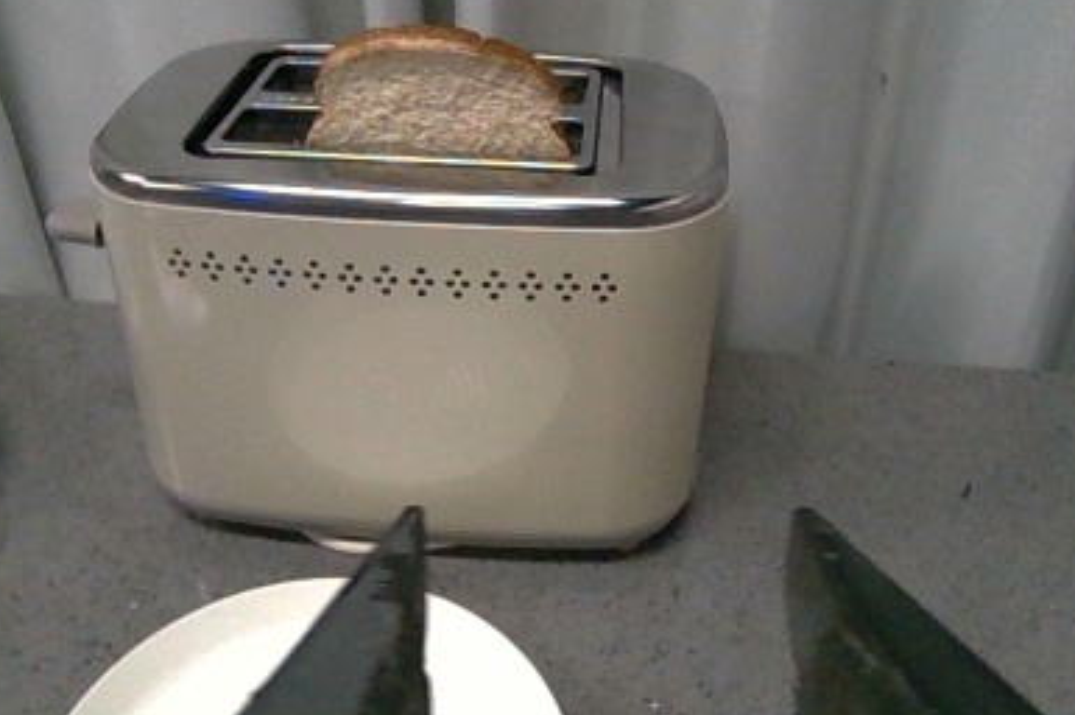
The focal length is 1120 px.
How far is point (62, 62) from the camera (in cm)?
63.7
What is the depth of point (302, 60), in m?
0.511
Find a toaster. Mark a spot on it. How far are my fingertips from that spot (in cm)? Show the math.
Where the fingertips would meet: at (579, 537), depth ~ 10.0 cm
Toaster: at (470, 342), depth ~ 42.4 cm
Ahead = object depth - fingertip depth = 42.4 - 10.0 = 32.4 cm
Right of the fingertips ~ -1.6 cm
Down from the fingertips ~ -0.2 cm
Distance = sqrt(ahead**2 + right**2 + down**2) = sqrt(32.4**2 + (-1.6)**2 + (-0.2)**2) = 32.4 cm
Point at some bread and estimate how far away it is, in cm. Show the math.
Pixel: (400, 90)
Opposite edges: (316, 87), (558, 96)
Apparent size = sqrt((558 - 316)**2 + (96 - 87)**2) = 242 px
Real size ~ 9.0 cm
Distance from the camera = focal length * real size / apparent size = 1120 * 9.0 / 242 = 41.7 cm
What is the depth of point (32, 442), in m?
0.566
